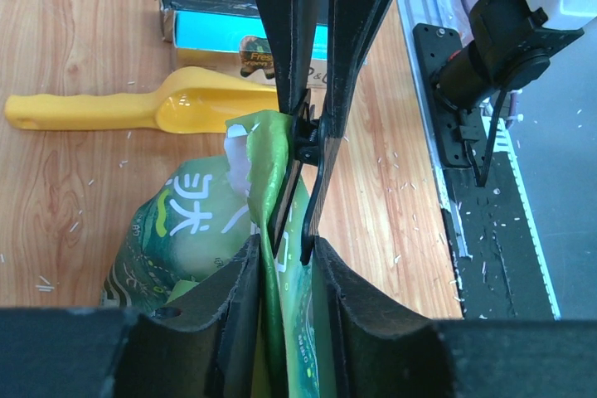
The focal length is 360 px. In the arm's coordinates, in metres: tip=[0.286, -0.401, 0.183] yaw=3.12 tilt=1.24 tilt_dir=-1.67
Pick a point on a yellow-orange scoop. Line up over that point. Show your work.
Yellow-orange scoop: at (201, 97)
Going straight down, the gripper lands at: (286, 244)
Error right in the picture: about -0.044 m
Error up in the picture: about 0.148 m
Picture right, in the arm's axes = (cos(yaw), sin(yaw)) = (cos(3.12), sin(3.12)) = (-1.000, 0.022)
Picture up, in the arm's axes = (-sin(yaw), cos(yaw)) = (-0.022, -1.000)
Move = error right * picture right + error up * picture up = -0.044 * (-1.000, 0.022) + 0.148 * (-0.022, -1.000) = (0.041, -0.149) m
Target = tip + move = (0.286, -0.401) + (0.041, -0.149) = (0.327, -0.550) m
Length of the move = sqrt(0.041^2 + (-0.149)^2) = 0.155 m
Lined up already (within 0.02 m)? 0.155 >= 0.02, so no
